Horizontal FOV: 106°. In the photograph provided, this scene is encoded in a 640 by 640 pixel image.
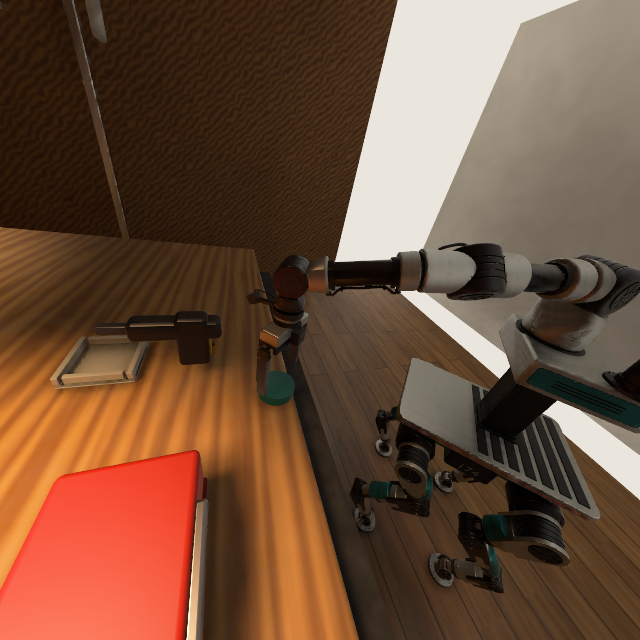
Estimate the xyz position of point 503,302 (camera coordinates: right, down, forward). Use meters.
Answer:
(1.996, -0.190, 2.594)

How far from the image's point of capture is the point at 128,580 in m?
0.250

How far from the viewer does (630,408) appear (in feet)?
1.608

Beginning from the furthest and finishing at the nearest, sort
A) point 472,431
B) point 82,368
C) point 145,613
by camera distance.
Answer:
point 472,431 → point 82,368 → point 145,613

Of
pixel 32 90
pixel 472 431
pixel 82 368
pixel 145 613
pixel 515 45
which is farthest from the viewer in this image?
pixel 515 45

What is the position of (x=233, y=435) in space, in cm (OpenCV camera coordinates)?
(-19.9, 26.6, 54.9)

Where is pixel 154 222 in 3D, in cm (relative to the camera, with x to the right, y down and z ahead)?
(-145.5, -85.7, 209.8)

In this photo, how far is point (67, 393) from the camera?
0.554 meters

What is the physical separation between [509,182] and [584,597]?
10.358ft

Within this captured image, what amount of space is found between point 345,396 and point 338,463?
460mm

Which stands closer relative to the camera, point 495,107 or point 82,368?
point 82,368

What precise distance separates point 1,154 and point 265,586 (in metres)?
2.865

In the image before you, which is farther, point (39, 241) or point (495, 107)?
point (495, 107)

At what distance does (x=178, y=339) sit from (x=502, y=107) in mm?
3846

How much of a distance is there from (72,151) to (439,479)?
10.522ft

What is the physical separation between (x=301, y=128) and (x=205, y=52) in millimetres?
770

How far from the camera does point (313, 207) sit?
2.437m

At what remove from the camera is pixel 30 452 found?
0.449 meters

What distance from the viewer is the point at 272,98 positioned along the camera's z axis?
1.872m

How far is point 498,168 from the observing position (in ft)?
8.590

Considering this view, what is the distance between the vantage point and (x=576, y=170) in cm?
203.8

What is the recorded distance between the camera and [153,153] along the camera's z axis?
1.843 m

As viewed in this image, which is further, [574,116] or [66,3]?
[574,116]
